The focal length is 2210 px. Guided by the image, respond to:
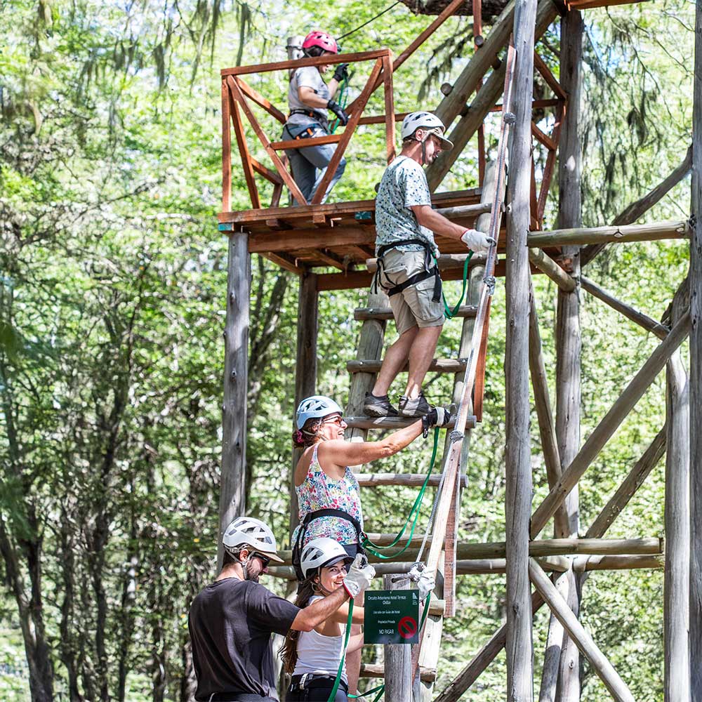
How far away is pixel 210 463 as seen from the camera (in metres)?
32.3

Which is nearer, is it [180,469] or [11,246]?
[11,246]

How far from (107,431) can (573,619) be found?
1748 cm

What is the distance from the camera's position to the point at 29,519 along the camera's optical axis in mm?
29859

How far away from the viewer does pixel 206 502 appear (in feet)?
106

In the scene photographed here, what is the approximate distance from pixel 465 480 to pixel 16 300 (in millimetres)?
13986

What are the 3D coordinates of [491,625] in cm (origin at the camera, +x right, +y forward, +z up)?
(204, 3209, -399)

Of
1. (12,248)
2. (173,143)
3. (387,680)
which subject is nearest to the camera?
(387,680)

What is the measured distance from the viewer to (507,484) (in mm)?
13680

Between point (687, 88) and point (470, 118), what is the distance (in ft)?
56.6

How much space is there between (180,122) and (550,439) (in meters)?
16.1

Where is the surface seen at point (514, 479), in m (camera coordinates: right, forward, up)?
(1.00, 13.52, -0.79)

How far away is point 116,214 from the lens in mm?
30531

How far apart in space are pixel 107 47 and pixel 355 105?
1550 centimetres

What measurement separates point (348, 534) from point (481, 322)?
96.4 inches

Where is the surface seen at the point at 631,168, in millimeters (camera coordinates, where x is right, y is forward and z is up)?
(3387, 26719, 2209)

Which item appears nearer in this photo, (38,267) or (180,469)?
(38,267)

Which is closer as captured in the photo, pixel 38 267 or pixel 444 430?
pixel 444 430

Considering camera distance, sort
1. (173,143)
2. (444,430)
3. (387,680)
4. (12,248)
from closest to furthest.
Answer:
(387,680), (444,430), (12,248), (173,143)

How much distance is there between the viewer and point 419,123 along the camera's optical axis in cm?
1259

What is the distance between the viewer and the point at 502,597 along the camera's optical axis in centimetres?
3309

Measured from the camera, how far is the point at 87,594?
106ft

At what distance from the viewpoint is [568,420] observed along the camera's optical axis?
18.1 m
